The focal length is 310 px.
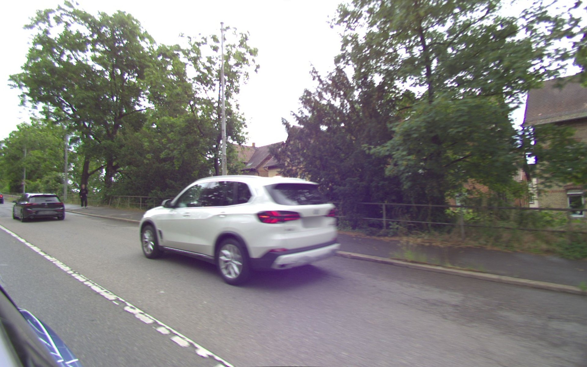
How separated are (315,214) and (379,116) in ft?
20.6

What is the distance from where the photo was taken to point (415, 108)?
6.75 meters

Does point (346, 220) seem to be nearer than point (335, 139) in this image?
Yes

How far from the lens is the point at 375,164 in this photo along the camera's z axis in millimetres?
9445

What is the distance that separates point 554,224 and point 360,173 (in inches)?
208

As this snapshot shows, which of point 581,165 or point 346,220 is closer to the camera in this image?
point 346,220

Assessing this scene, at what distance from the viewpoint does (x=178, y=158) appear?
18.4 m

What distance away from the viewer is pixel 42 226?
14752 mm

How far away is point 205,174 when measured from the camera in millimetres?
20631

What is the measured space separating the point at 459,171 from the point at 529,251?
3033 mm

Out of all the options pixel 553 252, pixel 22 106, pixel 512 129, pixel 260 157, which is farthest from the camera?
pixel 260 157

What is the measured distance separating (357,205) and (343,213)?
17.3 inches

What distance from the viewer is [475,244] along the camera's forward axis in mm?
7119

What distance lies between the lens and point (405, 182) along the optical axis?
962 centimetres

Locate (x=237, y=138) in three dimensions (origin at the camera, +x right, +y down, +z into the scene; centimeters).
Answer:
(-288, -239, 1716)

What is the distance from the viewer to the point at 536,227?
7.97 m

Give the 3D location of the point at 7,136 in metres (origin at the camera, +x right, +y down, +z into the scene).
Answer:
(-52.88, -8.44, 57.29)

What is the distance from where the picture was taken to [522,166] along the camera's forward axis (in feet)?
21.2

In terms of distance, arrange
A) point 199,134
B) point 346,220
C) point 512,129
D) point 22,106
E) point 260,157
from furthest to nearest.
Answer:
point 260,157 > point 22,106 > point 199,134 > point 512,129 > point 346,220

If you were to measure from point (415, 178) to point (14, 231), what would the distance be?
15.8 metres

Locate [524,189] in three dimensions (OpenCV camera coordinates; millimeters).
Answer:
(7259, 211, 9404)

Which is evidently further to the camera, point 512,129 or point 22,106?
point 22,106

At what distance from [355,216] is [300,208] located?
0.75 metres
